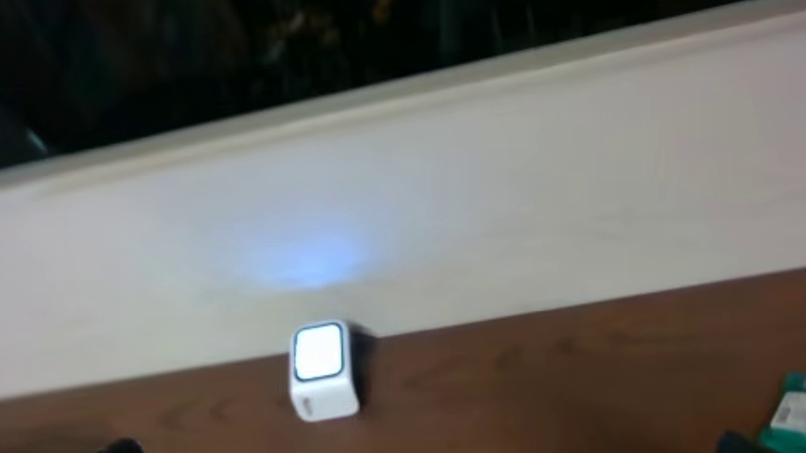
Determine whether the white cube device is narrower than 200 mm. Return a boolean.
true
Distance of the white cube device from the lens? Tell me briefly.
Somewhere near 771 mm.
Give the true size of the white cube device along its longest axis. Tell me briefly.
135 mm end to end.
